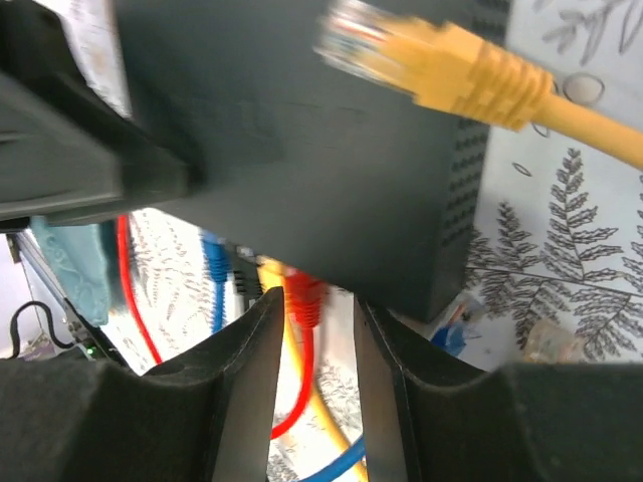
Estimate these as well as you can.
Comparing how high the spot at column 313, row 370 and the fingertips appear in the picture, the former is lower.
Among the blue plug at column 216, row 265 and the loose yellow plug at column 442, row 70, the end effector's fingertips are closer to the blue plug.
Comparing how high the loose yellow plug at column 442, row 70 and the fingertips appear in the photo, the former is higher.
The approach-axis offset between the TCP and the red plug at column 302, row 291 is 0.7 cm.
